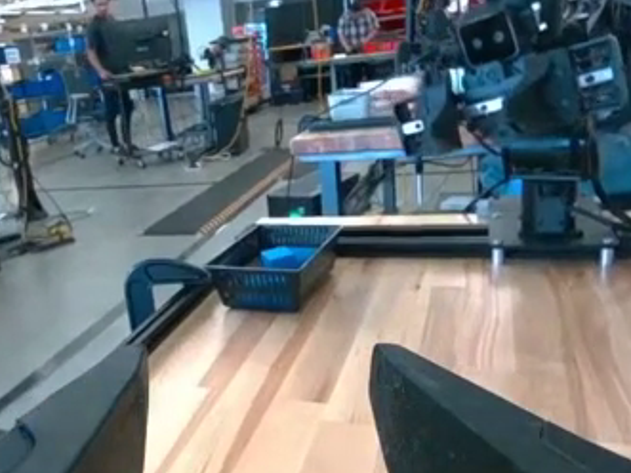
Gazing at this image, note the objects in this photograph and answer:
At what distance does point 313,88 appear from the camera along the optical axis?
530.0cm

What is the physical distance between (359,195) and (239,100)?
9.875 ft

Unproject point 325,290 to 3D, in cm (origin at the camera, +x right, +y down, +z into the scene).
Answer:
(0.8, 6.2, 70.9)

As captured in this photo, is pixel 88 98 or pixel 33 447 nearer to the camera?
pixel 33 447

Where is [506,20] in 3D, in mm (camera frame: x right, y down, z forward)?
(157, -182, 564)

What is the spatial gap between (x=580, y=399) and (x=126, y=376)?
455 millimetres

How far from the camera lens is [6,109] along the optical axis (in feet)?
13.374

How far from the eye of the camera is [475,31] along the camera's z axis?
57.5cm

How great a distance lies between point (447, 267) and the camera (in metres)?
0.748

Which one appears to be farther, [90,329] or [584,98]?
[90,329]

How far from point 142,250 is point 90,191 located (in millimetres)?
1524

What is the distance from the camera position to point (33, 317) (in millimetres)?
2975

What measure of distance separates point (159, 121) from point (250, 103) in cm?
90.0

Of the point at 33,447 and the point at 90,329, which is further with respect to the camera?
the point at 90,329

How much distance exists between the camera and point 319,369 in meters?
0.536

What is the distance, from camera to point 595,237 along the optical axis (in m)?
0.737

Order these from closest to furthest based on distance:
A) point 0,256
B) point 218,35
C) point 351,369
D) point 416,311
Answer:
point 351,369, point 416,311, point 0,256, point 218,35

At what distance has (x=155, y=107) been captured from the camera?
18.195 ft

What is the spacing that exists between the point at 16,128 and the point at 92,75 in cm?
124.3

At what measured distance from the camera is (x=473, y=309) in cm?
63.3

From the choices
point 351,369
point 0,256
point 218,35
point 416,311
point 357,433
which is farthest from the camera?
point 218,35

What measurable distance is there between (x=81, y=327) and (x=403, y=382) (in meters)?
2.965

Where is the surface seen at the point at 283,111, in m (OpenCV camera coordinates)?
(-0.293, -1.050, 5.299)
